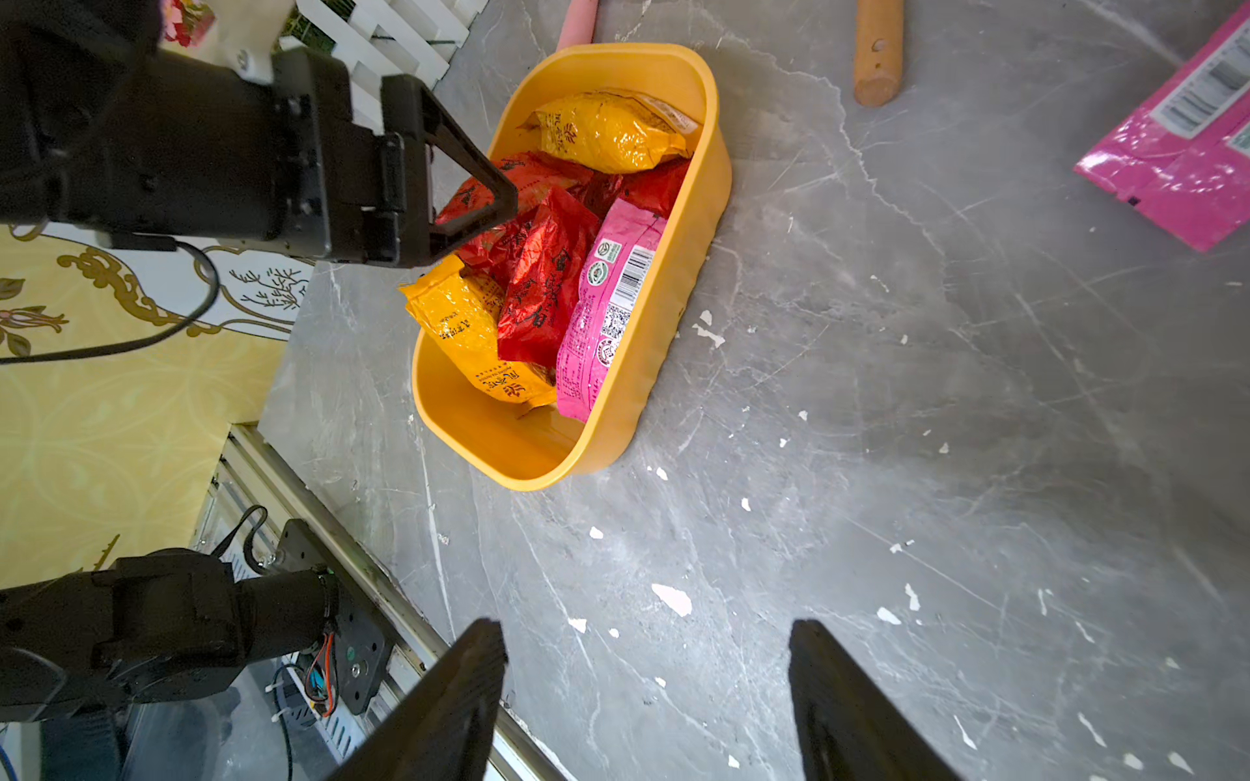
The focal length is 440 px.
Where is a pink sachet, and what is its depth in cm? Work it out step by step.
Pixel: (614, 269)
Edge pixels: (559, 411), (639, 208)
Size in pixels = sqrt((639 - 559)^2 + (411 - 208)^2) = 218 px
Physical size: about 13.0 cm
Depth = focal length * physical size / size in pixels = 440 * 13.0 / 218 = 26.2 cm
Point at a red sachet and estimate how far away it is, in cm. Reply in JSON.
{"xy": [540, 299], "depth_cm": 26.2}
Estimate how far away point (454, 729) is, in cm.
7.4
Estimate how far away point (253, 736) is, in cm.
43.2
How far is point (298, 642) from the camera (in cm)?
36.8
